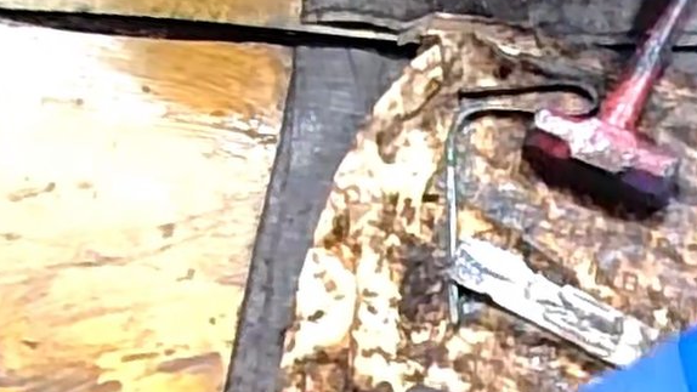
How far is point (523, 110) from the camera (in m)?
0.644
